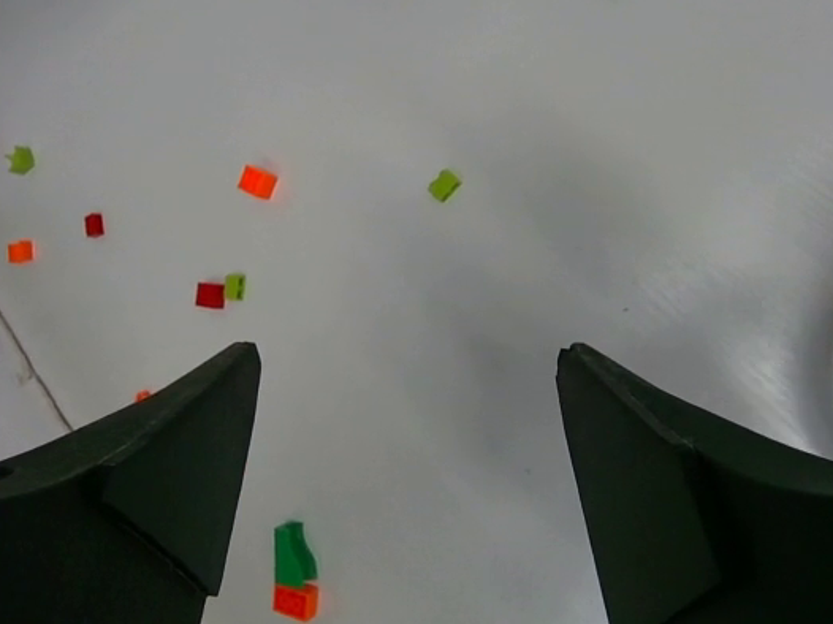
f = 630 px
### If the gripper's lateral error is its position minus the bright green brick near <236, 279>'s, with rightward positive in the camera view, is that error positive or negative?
positive

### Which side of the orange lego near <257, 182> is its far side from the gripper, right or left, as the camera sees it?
left

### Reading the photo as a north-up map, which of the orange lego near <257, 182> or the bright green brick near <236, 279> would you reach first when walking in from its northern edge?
the orange lego

